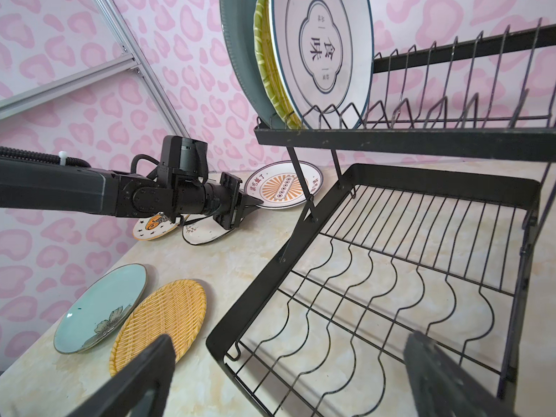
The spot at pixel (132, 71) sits 772 mm from the camera.
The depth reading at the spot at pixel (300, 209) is 563 mm.
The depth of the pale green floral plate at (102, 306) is 549 mm.
